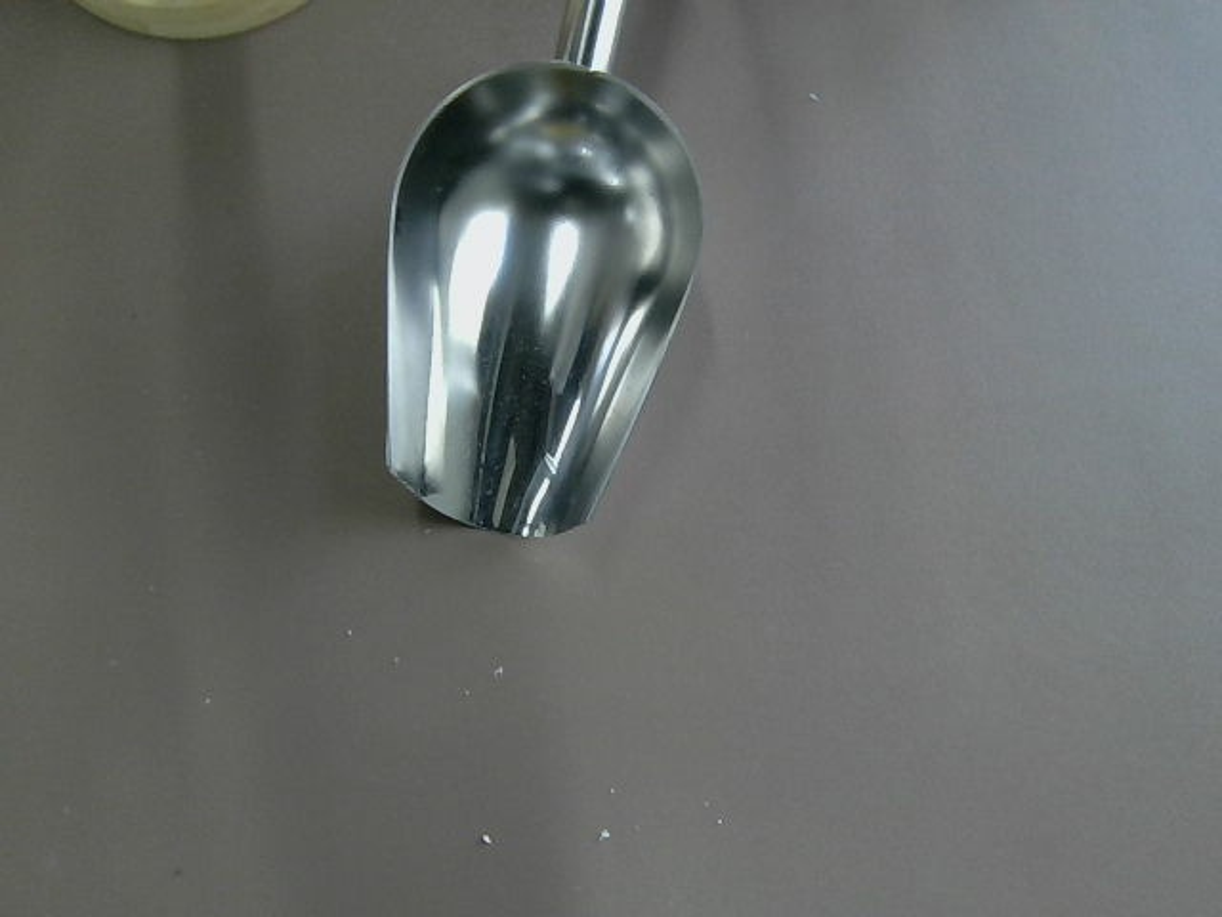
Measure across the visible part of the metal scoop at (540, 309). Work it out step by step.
True size ≈ 14.9 cm
Edges: (526, 537), (556, 53)
Size in pixels = √((556 - 526)² + (537 - 53)²) = 485 px
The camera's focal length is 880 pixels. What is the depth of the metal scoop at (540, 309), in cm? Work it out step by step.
Distance from the camera = focal length × true size / size in pixels = 880 × 14.9 / 485 = 27.0 cm
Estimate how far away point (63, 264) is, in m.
0.319
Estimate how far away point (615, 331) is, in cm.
27.8
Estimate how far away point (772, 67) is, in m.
0.312
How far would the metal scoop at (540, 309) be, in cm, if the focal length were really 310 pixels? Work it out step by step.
Distance from the camera = focal length × true size / size in pixels = 310 × 14.9 / 485 = 9.5 cm
